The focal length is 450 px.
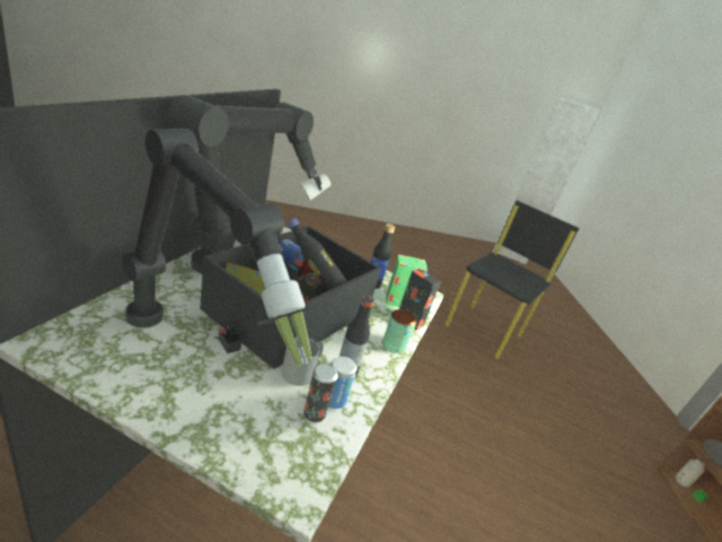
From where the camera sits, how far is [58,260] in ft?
3.371

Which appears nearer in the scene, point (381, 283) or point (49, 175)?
point (49, 175)

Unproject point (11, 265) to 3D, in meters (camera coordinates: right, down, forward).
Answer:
(-0.729, -0.011, 0.932)

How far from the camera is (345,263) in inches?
54.91

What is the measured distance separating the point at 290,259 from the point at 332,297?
202 millimetres

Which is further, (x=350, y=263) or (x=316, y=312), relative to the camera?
(x=350, y=263)

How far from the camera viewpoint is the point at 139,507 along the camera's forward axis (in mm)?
1562

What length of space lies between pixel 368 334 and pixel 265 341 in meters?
0.253

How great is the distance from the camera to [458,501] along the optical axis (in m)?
1.878

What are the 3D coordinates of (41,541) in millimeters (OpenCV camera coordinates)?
(-975, 823, 1360)

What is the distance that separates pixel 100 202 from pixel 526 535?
194.6cm

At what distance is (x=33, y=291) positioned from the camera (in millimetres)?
1001

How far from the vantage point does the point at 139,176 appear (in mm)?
1149

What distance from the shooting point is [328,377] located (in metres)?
0.939

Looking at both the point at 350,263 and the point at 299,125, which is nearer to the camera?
the point at 350,263

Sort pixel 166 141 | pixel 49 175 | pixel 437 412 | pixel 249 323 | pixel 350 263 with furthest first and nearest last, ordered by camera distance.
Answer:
pixel 437 412, pixel 350 263, pixel 249 323, pixel 49 175, pixel 166 141

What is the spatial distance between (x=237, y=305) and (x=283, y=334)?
394 mm

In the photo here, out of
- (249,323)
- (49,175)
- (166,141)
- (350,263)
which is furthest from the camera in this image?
(350,263)

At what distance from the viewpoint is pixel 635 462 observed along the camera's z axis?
232.1cm

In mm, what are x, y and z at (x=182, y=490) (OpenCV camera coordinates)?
(-660, 810, 1647)

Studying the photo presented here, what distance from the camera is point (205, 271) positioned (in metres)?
1.168

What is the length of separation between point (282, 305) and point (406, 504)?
4.628ft

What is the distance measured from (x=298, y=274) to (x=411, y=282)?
344 mm
